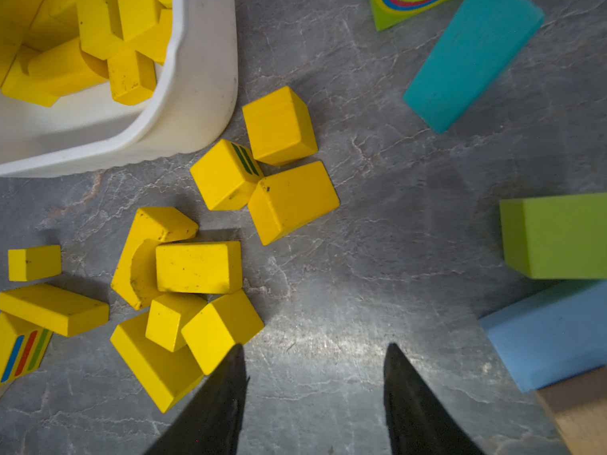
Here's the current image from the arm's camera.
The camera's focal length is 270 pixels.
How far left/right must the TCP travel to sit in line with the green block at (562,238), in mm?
96 mm to the right
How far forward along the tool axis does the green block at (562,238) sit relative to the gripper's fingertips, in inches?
~1.1 in
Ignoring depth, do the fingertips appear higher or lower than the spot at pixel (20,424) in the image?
higher
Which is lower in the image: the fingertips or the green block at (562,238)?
the fingertips
